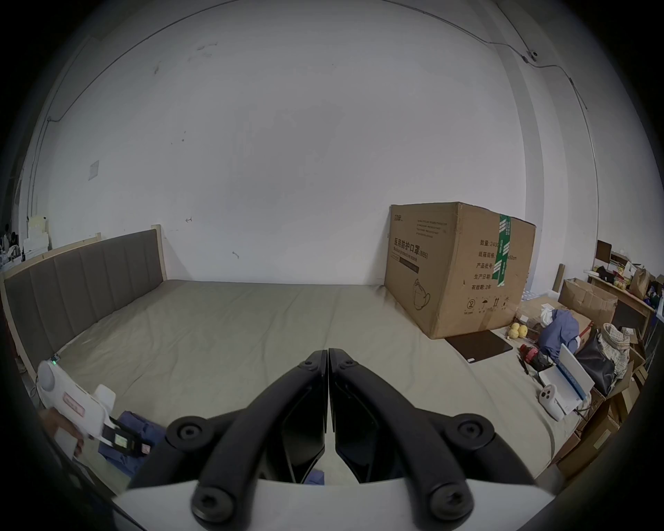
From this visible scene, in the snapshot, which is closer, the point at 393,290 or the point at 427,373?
the point at 427,373

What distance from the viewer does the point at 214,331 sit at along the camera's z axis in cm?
61.1

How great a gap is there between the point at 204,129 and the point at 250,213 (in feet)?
2.21

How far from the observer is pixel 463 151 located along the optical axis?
40.36 inches

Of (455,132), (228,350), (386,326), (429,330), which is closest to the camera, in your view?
(228,350)

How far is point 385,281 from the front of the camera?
3.922 ft

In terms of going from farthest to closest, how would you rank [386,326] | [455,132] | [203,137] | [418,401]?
[455,132] > [203,137] > [386,326] > [418,401]

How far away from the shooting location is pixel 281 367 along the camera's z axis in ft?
1.61

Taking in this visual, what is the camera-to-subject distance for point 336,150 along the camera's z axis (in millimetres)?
996

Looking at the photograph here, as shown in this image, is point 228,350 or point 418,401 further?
point 228,350

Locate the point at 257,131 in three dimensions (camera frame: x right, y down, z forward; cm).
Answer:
(-43.3, -78.1, 91.9)

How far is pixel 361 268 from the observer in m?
1.20

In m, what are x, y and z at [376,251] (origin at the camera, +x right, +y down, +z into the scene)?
(0.267, -0.086, 1.176)

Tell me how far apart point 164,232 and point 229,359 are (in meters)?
1.10

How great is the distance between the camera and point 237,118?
875 mm

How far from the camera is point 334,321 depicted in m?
0.76

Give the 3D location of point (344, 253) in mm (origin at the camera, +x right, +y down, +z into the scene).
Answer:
(75, -74, 1162)

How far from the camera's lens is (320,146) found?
0.98 m

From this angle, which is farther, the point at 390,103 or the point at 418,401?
the point at 390,103

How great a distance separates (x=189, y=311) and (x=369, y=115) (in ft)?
4.64

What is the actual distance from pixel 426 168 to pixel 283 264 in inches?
42.49

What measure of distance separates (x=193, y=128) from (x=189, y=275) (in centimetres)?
98.3

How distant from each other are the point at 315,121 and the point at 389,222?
744 mm
